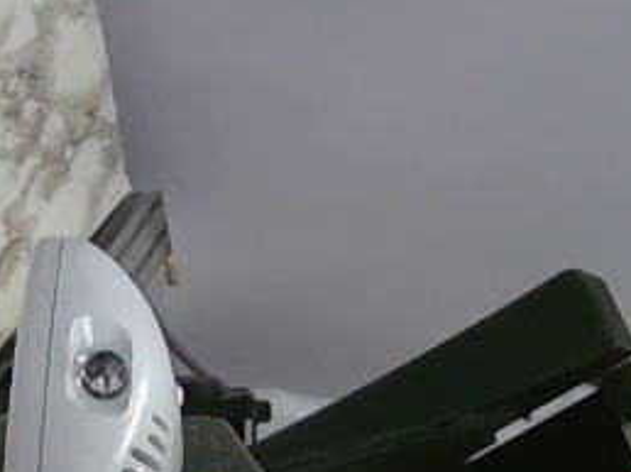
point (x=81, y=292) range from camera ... 0.116 m
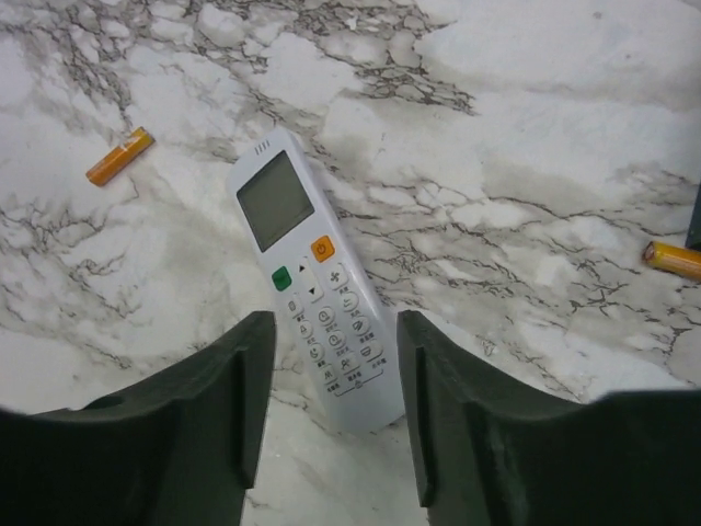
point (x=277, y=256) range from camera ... 0.208 m
